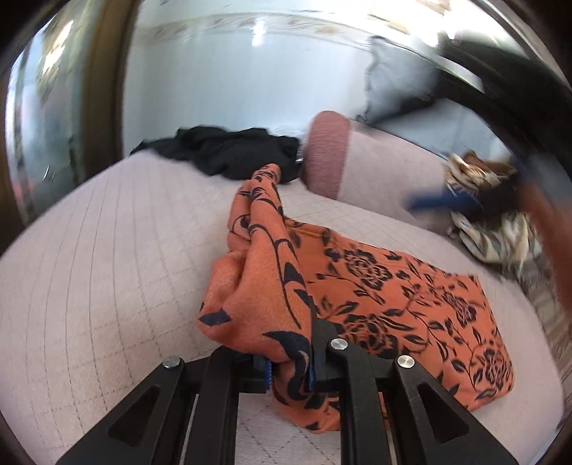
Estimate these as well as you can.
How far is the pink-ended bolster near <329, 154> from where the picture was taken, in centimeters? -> 51.9
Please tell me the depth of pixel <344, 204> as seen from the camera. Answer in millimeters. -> 519
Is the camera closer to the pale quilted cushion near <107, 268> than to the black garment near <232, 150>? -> Yes.
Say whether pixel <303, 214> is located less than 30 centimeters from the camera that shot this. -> No.
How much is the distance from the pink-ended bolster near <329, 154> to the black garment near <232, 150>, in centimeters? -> 24.1
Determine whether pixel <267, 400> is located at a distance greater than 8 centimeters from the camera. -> Yes.
